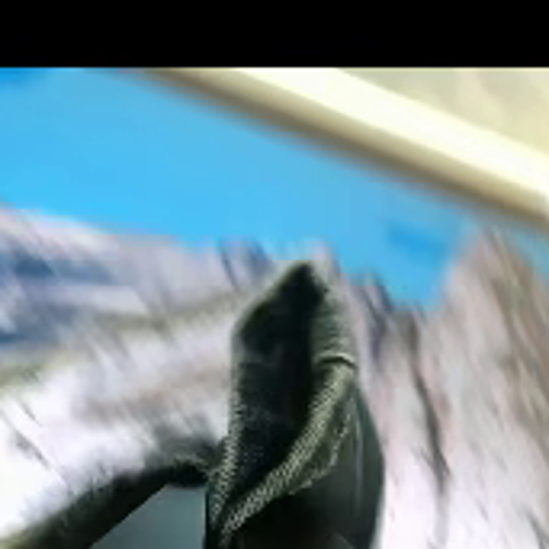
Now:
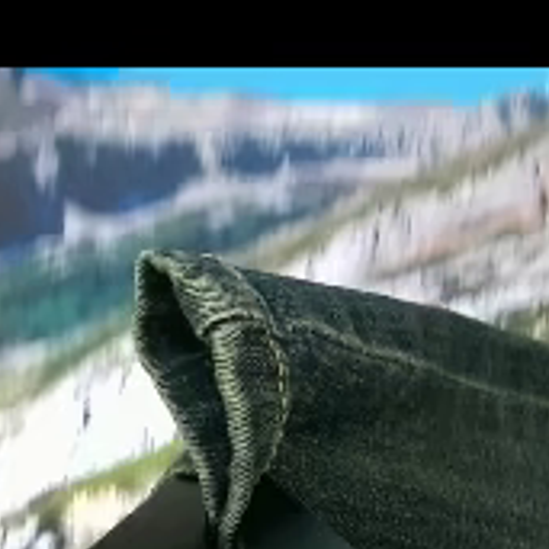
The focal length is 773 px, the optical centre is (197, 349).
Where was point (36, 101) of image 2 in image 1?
out of view
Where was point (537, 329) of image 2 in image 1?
hidden
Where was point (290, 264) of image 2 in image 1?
[3, 384]
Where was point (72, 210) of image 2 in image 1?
out of view
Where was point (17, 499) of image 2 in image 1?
out of view
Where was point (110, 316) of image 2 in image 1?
out of view
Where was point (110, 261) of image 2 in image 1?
out of view
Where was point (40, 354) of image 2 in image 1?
out of view
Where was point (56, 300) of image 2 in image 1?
out of view
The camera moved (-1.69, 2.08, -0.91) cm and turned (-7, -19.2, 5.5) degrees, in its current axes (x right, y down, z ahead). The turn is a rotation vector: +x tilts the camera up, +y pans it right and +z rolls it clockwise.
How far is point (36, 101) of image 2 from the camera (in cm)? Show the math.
Match in image 1: out of view, so can't triangulate
Depth ≈ 59.7 cm
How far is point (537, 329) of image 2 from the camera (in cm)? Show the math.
Match in image 1: hidden, so can't triangulate
Depth ≈ 46.7 cm
